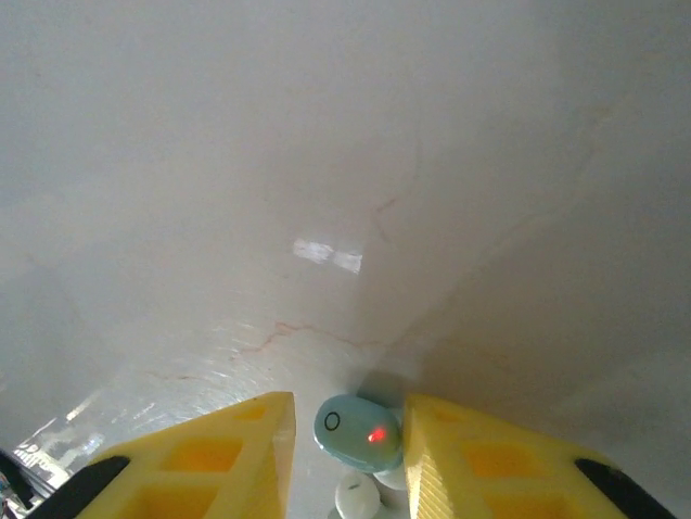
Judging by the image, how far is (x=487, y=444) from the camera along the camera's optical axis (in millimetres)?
70

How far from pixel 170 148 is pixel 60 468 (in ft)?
1.062

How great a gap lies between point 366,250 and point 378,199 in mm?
11

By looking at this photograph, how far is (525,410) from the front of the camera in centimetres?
8.3

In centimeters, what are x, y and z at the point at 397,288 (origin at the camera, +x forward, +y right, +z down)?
(8.4, 1.0, 0.6)

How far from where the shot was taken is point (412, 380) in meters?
0.094

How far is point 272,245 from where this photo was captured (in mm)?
95

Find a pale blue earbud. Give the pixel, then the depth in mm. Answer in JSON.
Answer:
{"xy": [356, 431], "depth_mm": 95}

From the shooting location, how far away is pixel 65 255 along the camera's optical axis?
14.6 cm

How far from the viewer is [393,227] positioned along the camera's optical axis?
78 mm

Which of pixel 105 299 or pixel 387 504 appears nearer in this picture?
pixel 387 504

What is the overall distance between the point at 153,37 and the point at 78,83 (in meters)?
0.031

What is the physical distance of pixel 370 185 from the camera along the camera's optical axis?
0.076m

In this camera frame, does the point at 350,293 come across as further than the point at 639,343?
Yes

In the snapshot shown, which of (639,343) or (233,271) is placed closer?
(639,343)

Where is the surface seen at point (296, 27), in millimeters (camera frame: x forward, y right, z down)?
(69, -8, -38)

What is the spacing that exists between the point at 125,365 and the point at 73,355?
0.043m

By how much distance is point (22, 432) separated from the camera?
313 mm
